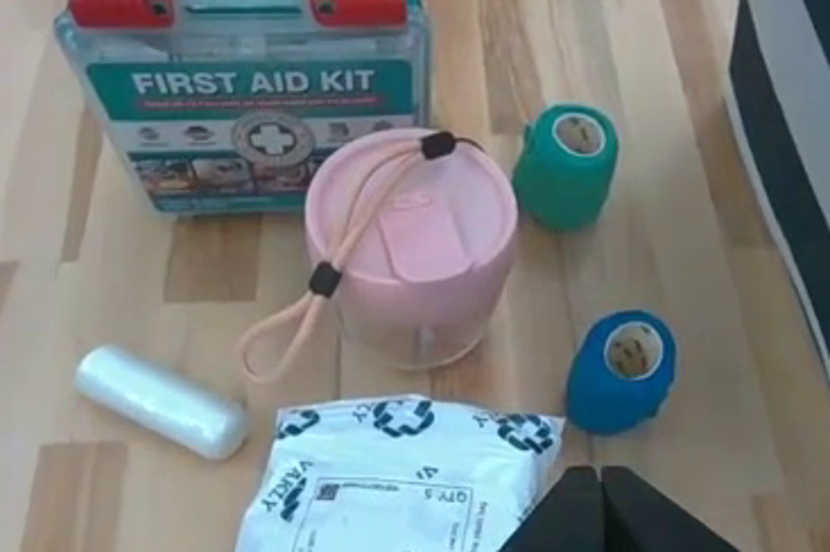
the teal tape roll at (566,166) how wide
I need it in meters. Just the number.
0.051
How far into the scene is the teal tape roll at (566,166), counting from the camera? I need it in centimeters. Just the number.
38.3
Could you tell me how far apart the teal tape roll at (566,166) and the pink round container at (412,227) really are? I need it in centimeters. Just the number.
11.4
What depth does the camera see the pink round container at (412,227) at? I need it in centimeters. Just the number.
30.5
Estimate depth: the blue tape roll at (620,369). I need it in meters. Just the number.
0.345
